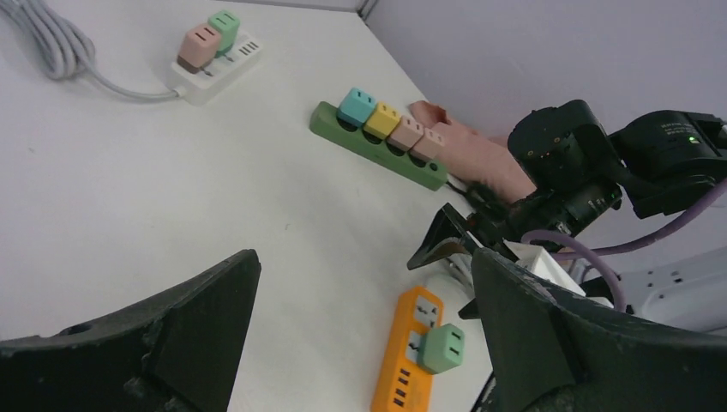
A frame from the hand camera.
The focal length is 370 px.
Input: If a vertical line swept across the image from left to right, which would it hit last: the orange plastic power strip or the plug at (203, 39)?
Output: The orange plastic power strip
Input: The plug would fall on which page of a book spread, right or left, if the image is printed mirrored?
Output: Right
